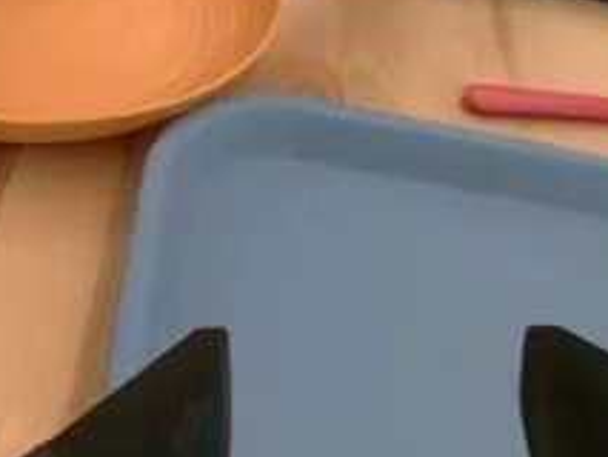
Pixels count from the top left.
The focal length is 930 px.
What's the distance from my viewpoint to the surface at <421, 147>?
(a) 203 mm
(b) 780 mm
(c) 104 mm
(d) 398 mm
d

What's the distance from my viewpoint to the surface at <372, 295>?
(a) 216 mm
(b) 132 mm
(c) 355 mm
c

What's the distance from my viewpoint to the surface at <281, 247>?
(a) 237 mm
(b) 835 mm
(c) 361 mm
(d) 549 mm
c

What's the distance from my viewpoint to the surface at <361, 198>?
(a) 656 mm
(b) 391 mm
b

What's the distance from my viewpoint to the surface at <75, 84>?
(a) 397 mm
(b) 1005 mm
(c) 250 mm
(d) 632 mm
a

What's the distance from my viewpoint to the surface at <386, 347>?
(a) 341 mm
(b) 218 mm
a

